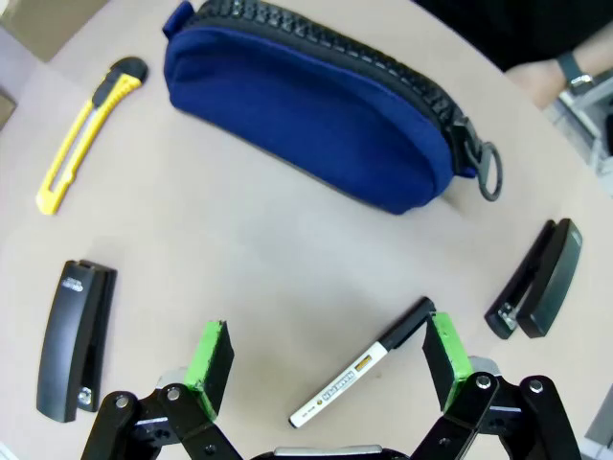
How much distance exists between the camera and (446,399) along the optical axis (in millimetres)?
99

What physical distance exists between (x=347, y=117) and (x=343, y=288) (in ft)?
0.39

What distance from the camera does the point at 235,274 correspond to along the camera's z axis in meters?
0.24

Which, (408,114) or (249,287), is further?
(249,287)

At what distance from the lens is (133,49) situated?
0.806 ft

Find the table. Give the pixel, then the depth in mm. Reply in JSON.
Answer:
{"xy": [239, 249], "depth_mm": 242}

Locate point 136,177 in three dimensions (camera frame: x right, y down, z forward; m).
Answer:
(-0.128, -0.045, 0.238)

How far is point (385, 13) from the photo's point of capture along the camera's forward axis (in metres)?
0.28

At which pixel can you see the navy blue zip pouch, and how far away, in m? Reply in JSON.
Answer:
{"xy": [316, 115], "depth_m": 0.210}

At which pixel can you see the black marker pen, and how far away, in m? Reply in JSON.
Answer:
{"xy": [369, 364], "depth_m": 0.241}

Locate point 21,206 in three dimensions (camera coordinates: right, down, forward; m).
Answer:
(-0.240, -0.026, 0.223)

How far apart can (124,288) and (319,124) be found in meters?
0.18

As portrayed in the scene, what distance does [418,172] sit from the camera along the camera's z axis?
0.20 metres

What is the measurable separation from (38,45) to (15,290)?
0.712 ft

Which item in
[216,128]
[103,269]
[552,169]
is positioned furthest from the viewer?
[552,169]

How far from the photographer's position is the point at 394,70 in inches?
6.65

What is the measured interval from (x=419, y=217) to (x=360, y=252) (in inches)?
2.17

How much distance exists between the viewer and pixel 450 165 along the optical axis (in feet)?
0.63

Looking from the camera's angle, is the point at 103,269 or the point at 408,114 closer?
the point at 408,114

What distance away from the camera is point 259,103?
219mm
